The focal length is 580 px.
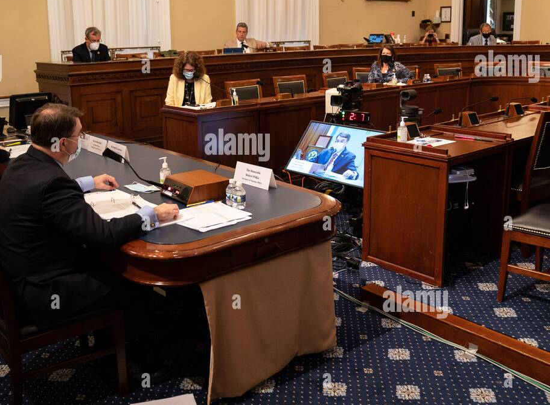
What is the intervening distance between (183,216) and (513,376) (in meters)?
1.63

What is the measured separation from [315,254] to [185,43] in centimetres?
714

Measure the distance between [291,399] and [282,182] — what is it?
3.35 ft

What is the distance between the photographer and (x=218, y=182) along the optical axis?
268cm

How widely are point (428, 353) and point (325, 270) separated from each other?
68 cm

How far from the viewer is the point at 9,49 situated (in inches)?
285

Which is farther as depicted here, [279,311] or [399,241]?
[399,241]

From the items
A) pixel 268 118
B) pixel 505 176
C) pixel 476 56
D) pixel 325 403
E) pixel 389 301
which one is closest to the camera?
pixel 325 403

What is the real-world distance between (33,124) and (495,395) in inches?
87.6

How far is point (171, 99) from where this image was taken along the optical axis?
5.85 metres

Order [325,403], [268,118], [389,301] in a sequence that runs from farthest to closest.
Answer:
1. [268,118]
2. [389,301]
3. [325,403]

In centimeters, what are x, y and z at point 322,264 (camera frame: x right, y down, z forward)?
(21, 28, 267)

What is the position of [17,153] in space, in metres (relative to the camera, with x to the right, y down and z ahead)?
(-1.70, -0.32, 3.75)

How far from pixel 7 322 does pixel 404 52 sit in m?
8.72

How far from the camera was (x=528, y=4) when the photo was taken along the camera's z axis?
11.3 m

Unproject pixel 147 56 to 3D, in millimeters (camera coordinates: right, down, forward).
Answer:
(-1682, -1917, 7512)

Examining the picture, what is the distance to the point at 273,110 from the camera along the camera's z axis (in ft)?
18.3

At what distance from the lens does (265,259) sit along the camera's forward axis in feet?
7.91

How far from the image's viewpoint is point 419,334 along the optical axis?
121 inches

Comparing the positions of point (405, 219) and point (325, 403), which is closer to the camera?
point (325, 403)

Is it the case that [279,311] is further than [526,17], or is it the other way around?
[526,17]

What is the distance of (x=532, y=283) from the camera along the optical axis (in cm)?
366

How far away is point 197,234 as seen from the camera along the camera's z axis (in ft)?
7.38
